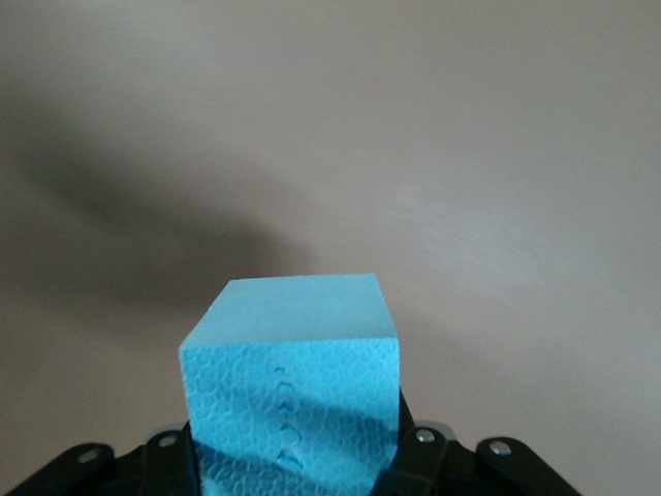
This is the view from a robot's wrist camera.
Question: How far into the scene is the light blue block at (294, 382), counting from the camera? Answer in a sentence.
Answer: It's 11 centimetres away.

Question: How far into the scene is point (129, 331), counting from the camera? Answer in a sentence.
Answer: It's 27 centimetres away.

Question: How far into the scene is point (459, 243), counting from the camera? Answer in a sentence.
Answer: It's 27 centimetres away.

